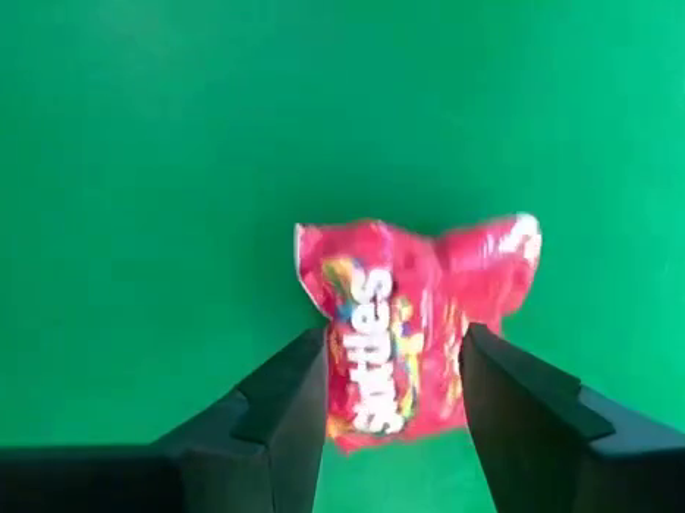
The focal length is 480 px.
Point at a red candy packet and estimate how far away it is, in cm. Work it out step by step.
Location: (399, 286)
Endpoints: (417, 234), (430, 433)
Size in pixels = √((430 - 417)² + (433 - 234)²) = 199 px
Actual size ≈ 5.2 cm
Distance = focal length · actual size / size in pixels = 480 · 5.2 / 199 = 12.5 cm
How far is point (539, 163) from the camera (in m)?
0.147
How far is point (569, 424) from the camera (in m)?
0.062
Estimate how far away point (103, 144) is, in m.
0.130
